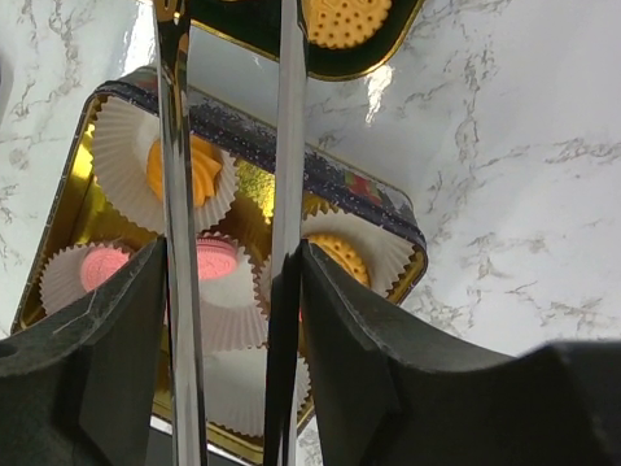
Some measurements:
To drag a selection box from the center of the orange cookie at column 350, row 4 to the center of the pink cookie at column 103, row 262 in top-origin pixel coordinates, would the y displacement be positive or negative?
Answer: Positive
In Hebrew reading order, which of the pink cookie at column 103, row 262 or the orange cookie at column 350, row 4 would be read last?
Answer: The pink cookie
To approach the orange cookie at column 350, row 4 from the side facing the pink cookie at column 103, row 262, do I come in from the left or right, in the camera view?
Answer: Left
